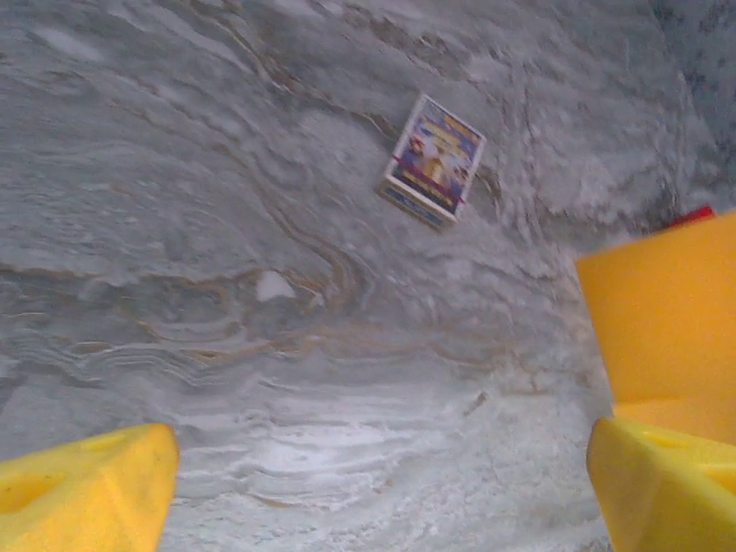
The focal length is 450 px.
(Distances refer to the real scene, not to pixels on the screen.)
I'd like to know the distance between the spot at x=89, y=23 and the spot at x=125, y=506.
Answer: 29.2 cm
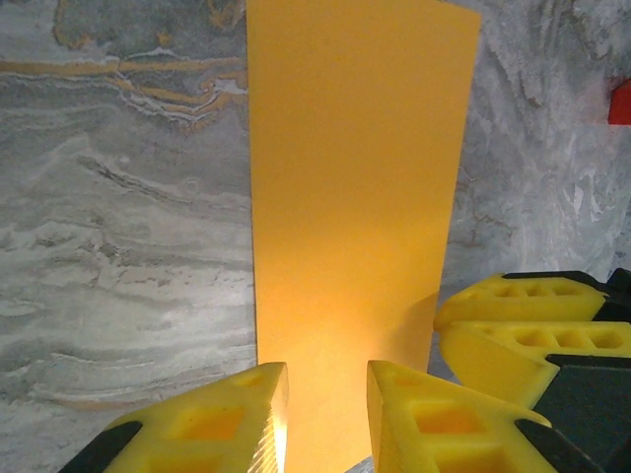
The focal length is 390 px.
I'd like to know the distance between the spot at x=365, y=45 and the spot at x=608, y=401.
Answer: 13.8 cm
